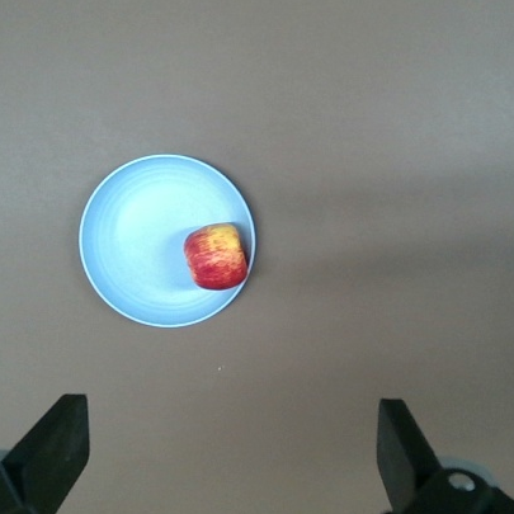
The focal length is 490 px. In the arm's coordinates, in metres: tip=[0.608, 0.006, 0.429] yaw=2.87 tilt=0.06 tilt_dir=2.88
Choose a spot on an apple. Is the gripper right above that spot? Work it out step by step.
Apple: at (215, 255)
Going straight down, the gripper lands at: (234, 271)
Error right in the picture ≈ -0.020 m
Error up in the picture ≈ 0.018 m
Picture right, in the arm's axes = (cos(yaw), sin(yaw)) = (cos(2.87), sin(2.87)) = (-0.963, 0.268)
Picture up, in the arm's axes = (-sin(yaw), cos(yaw)) = (-0.268, -0.963)
Move = error right × picture right + error up × picture up = -0.020 × (-0.963, 0.268) + 0.018 × (-0.268, -0.963) = (0.014, -0.023) m
Goal = tip + move = (0.608, 0.006) + (0.014, -0.023) = (0.622, -0.017) m
Distance to move = √(0.014² + (-0.023)²) = 0.027 m
Lined up (within 0.02 m)? 0.027 ≥ 0.02, so no
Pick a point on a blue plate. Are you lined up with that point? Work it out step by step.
Blue plate: at (141, 213)
Going straight down, the gripper lands at: (234, 271)
Error right in the picture ≈ -0.105 m
Error up in the picture ≈ 0.062 m
Picture right, in the arm's axes = (cos(yaw), sin(yaw)) = (cos(2.87), sin(2.87)) = (-0.963, 0.268)
Picture up, in the arm's axes = (-sin(yaw), cos(yaw)) = (-0.268, -0.963)
Move = error right × picture right + error up × picture up = -0.105 × (-0.963, 0.268) + 0.062 × (-0.268, -0.963) = (0.084, -0.088) m
Goal = tip + move = (0.608, 0.006) + (0.084, -0.088) = (0.692, -0.082) m
Distance to move = √(0.084² + (-0.088)²) = 0.122 m
Lined up (within 0.02 m)? 0.122 ≥ 0.02, so no
